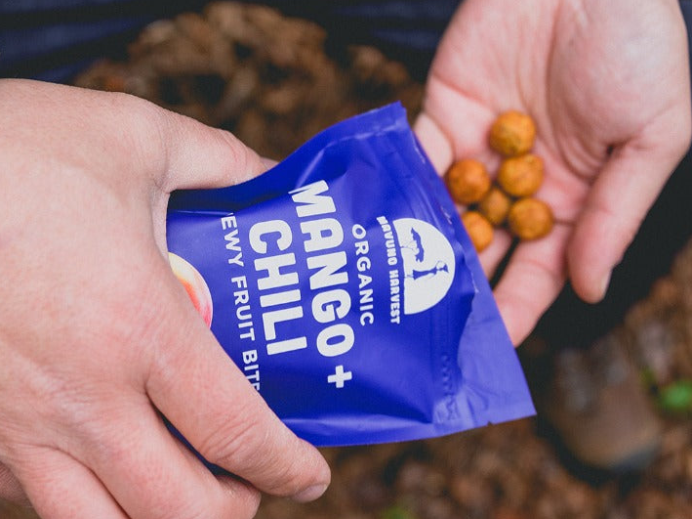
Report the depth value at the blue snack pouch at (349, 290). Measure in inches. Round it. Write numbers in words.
Ten inches
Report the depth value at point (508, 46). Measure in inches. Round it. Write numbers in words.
Thirteen inches
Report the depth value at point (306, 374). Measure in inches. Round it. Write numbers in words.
Ten inches
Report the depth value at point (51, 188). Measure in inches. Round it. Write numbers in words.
Eight inches
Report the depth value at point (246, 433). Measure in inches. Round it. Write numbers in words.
Nine inches
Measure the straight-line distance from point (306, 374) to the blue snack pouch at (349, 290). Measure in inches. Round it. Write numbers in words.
One inch
